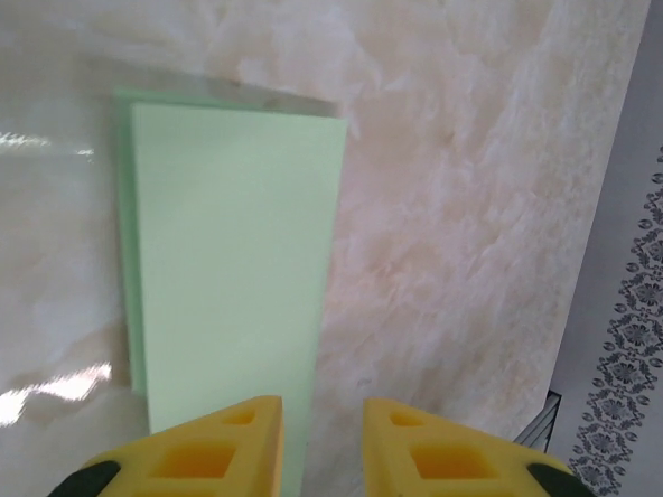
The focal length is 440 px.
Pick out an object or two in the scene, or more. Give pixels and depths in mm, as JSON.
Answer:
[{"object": "paper", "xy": [232, 253], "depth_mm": 165}]

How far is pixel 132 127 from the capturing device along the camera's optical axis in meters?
0.126

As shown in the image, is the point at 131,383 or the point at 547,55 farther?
the point at 547,55

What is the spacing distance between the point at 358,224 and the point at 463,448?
6.24 inches

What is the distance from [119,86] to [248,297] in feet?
0.289

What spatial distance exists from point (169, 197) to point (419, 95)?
148 millimetres

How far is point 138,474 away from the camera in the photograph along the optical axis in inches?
2.33

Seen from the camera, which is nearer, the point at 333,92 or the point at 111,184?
the point at 111,184

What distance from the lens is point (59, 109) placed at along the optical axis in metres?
0.117

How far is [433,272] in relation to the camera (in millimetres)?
291

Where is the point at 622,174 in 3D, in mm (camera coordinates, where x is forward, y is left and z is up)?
(576, -375, 96)

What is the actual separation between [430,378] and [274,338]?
17.8 centimetres

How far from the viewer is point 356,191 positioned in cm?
21.4

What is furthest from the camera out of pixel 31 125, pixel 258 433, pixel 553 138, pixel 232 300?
pixel 553 138

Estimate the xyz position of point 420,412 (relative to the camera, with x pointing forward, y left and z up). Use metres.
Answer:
(0.081, -0.016, -0.030)

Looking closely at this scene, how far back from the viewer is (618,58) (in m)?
0.465

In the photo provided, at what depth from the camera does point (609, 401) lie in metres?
0.644

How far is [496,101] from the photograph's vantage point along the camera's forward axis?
0.294m
